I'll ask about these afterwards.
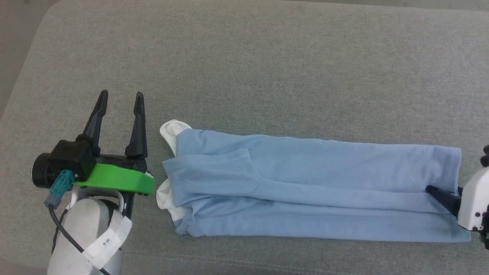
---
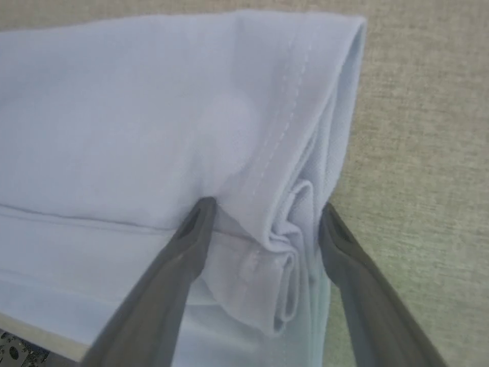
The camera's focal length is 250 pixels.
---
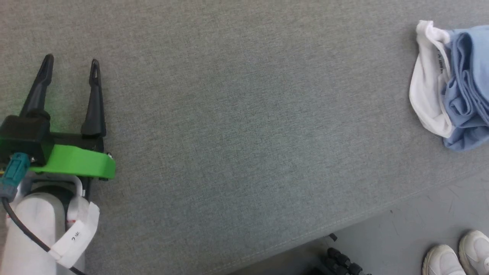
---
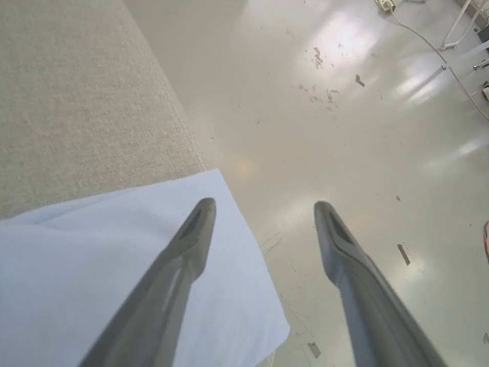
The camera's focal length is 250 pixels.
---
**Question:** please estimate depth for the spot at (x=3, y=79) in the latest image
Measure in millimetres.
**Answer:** 167 mm

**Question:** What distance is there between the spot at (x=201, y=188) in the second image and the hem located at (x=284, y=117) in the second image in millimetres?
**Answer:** 42 mm

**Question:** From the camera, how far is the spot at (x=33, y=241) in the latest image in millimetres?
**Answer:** 149 mm

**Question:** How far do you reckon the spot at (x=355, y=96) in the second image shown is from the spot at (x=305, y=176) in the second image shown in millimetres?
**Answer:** 32 mm

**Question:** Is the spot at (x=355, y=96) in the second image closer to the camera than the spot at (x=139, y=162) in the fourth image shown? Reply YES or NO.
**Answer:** YES

